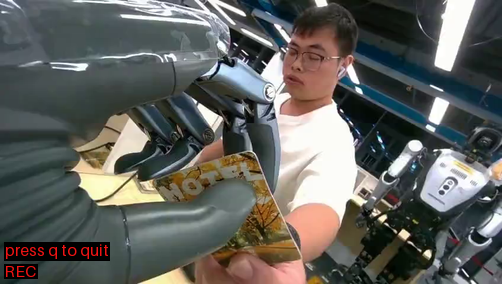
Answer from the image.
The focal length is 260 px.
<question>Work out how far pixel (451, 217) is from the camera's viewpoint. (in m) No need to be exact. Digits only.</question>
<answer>1.6</answer>
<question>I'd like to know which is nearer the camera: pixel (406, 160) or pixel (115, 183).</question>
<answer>pixel (115, 183)</answer>
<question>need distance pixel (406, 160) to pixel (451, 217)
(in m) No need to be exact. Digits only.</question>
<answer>0.4</answer>
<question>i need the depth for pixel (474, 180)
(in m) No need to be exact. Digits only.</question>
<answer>1.5</answer>
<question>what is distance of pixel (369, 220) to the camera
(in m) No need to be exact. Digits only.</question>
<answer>1.9</answer>
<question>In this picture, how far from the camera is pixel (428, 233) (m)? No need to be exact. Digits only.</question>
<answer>1.6</answer>
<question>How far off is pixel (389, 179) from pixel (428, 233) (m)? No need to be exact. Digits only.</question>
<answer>0.4</answer>
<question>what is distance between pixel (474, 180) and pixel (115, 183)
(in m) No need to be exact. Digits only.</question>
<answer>1.9</answer>
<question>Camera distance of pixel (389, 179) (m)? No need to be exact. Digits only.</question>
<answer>1.8</answer>
